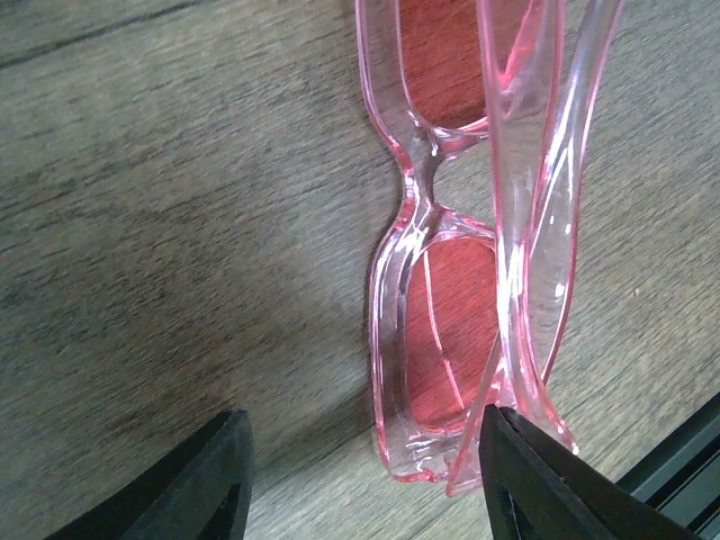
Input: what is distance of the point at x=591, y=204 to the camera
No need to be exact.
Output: Its depth is about 13 cm.
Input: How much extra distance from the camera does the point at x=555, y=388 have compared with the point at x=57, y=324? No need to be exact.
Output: Depth difference is 5 cm.
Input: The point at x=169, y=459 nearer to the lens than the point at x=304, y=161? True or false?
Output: True
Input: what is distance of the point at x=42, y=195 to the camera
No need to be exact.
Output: I'd say 8 cm.
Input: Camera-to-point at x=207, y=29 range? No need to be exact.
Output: The point at x=207, y=29 sits about 8 cm away.
